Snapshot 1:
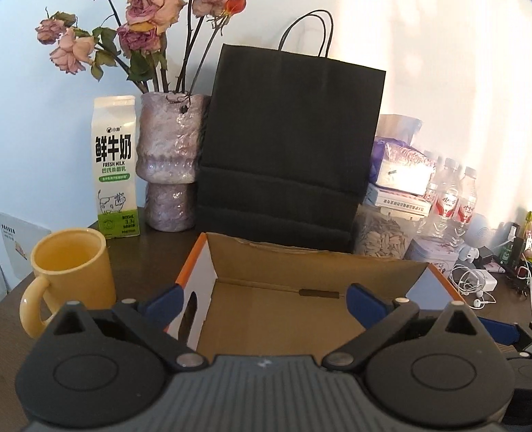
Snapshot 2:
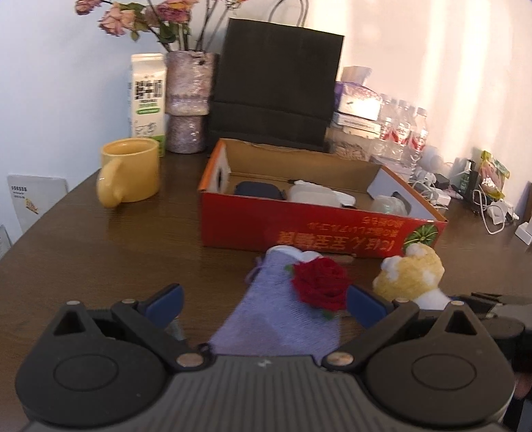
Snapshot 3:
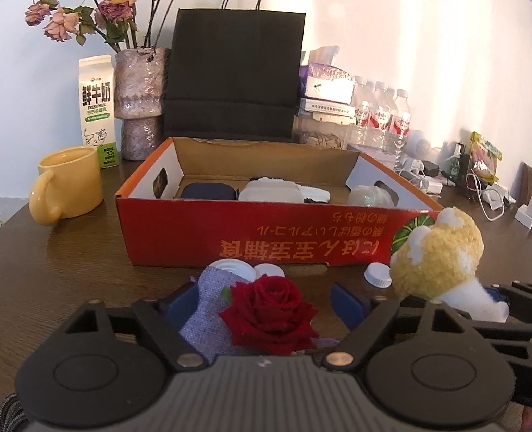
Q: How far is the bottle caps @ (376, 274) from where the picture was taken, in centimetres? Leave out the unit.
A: 22.9
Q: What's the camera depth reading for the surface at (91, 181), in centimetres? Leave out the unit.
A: 28.1
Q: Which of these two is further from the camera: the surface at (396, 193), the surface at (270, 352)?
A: surface at (396, 193)
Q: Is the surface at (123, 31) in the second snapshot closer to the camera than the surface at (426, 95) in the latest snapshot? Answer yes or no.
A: yes
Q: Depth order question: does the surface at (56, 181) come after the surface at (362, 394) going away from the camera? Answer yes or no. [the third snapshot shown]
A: yes
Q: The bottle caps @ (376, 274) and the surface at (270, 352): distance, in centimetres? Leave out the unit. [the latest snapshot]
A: 14.9
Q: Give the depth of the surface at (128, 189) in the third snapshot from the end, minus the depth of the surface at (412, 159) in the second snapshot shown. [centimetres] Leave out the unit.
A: -27.0
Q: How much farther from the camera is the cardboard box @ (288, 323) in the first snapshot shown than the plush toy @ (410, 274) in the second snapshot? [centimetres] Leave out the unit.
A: 7.3
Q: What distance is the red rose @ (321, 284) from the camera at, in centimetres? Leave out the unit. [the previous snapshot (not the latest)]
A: 20.5
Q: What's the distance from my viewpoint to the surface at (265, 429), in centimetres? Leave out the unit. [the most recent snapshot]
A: 3.5
